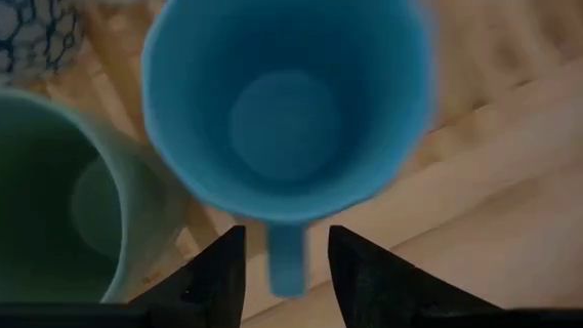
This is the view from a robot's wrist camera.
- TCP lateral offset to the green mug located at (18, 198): 13 cm to the left
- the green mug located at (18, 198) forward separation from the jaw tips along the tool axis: 5 cm
